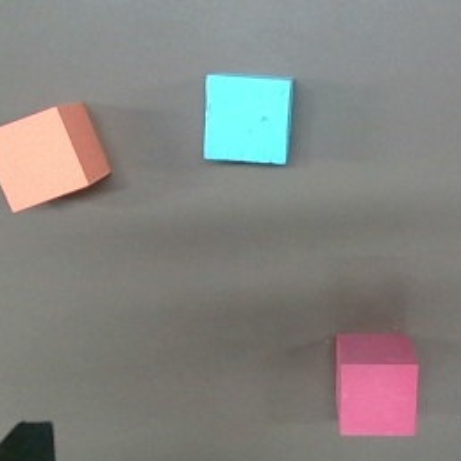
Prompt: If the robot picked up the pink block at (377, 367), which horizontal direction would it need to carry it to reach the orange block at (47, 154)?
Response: left

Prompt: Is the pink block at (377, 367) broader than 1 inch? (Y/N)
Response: Y

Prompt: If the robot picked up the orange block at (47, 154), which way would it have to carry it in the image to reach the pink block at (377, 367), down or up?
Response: down

